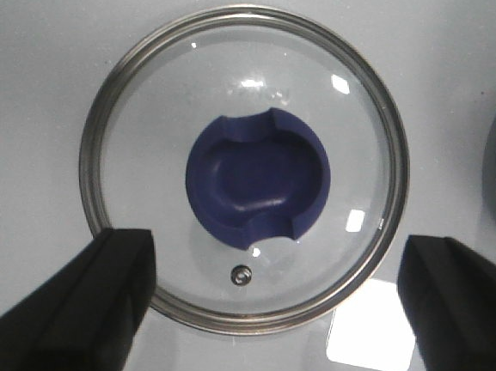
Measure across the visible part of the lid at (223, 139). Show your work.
True size ~ 17.9 cm
Endpoints: (142, 39), (348, 295)
Size in pixels = sqrt((348 - 142)**2 + (295 - 39)**2) = 329 px
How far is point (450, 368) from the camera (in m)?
0.077
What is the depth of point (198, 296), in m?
0.234
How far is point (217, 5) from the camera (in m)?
0.234
